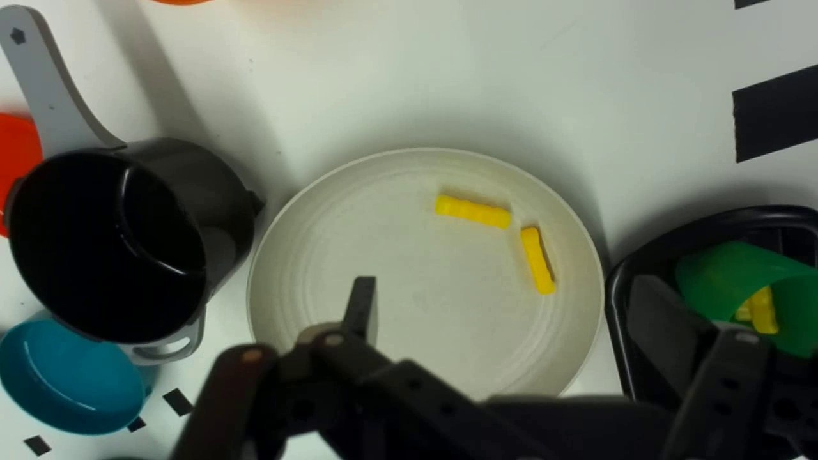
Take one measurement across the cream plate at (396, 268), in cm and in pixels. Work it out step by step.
Physical size ≈ 23.5 cm
Opposite edges: (270, 225), (603, 307)
Size in pixels = √((603 - 270)² + (307 - 225)²) = 343 px
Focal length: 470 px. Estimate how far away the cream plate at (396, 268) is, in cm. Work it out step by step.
Distance = focal length · physical size / size in pixels = 470 · 23.5 / 343 = 32.2 cm
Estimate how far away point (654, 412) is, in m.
0.093
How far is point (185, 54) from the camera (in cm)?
29.8
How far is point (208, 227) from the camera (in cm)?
27.0
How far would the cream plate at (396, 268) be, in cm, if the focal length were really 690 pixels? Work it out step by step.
Distance = focal length · physical size / size in pixels = 690 · 23.5 / 343 = 47.3 cm
